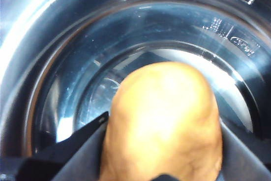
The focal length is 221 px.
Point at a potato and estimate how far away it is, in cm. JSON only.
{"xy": [162, 123], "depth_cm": 8.5}
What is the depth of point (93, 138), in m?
0.102
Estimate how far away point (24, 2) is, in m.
0.101
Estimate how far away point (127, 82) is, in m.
0.102
